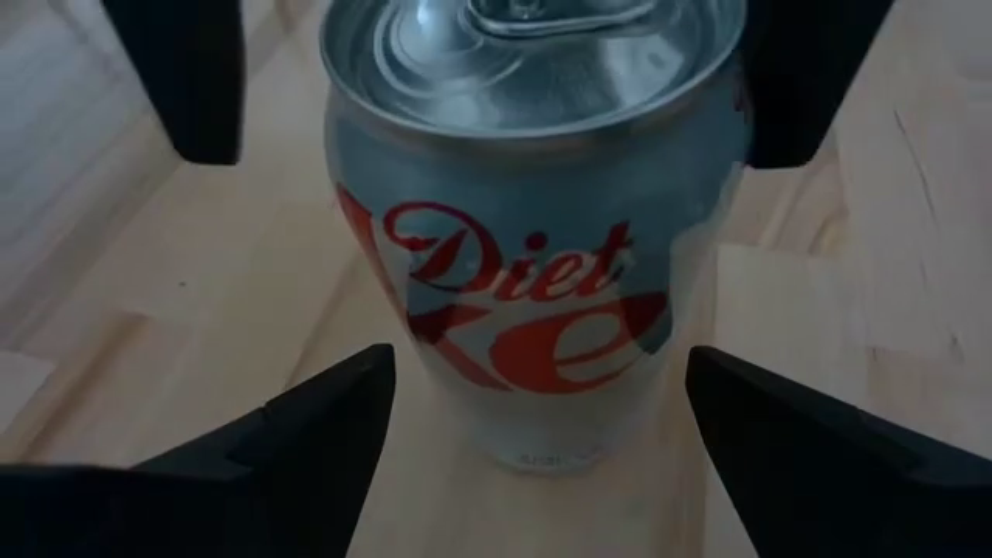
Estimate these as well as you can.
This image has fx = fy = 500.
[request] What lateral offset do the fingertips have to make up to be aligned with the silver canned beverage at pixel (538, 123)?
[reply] Left 6 millimeters
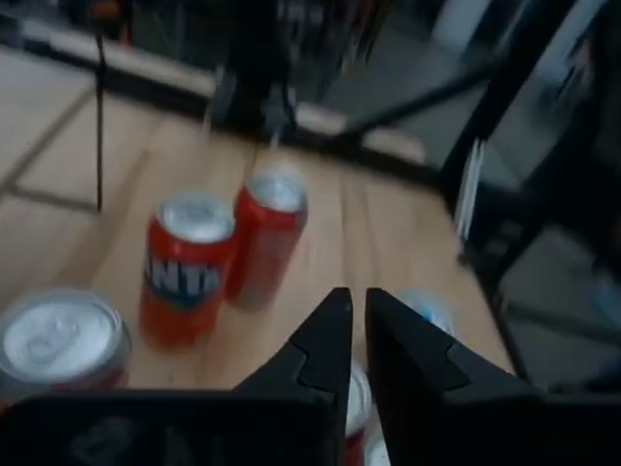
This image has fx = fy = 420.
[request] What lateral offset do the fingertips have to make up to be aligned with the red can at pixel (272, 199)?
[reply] Left 53 millimeters
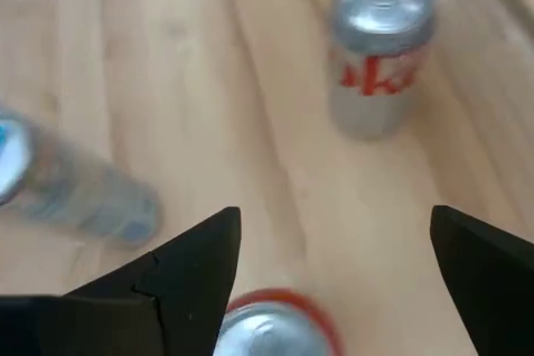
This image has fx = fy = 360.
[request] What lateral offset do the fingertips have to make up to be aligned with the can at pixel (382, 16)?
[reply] Right 30 millimeters
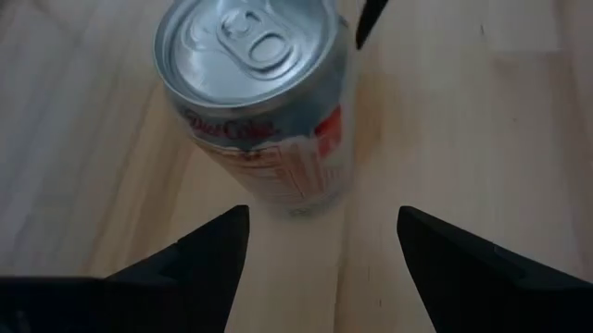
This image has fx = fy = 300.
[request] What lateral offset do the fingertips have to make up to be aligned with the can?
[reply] Left 23 millimeters
